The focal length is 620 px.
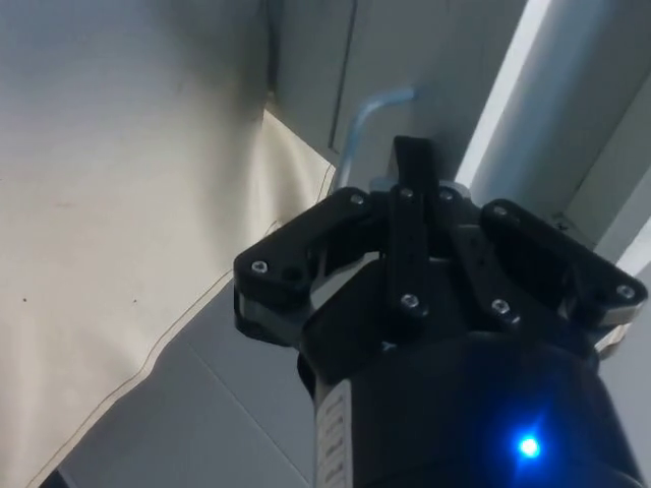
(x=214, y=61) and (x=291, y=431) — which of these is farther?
(x=291, y=431)

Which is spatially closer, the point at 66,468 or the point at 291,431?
the point at 291,431

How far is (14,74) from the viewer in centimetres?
41.3

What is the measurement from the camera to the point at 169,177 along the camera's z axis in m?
0.569

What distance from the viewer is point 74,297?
58.7 centimetres

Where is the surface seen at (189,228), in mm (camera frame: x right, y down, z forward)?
(-142, -28, 635)

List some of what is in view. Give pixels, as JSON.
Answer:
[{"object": "light curved handle", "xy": [383, 100]}]

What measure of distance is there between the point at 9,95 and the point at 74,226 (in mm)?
140

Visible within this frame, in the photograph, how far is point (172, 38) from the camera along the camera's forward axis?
18.69 inches

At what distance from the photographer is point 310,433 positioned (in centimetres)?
130.1

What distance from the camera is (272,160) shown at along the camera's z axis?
653 mm

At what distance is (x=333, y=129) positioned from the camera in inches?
21.24

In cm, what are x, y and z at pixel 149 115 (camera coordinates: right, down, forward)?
(-14.6, -11.4, 50.9)

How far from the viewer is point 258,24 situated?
0.518 meters

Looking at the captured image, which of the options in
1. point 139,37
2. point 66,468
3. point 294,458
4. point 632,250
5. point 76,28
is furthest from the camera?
point 66,468

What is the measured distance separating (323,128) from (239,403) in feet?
3.110

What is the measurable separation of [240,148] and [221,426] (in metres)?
0.909

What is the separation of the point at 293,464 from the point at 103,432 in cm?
47.0
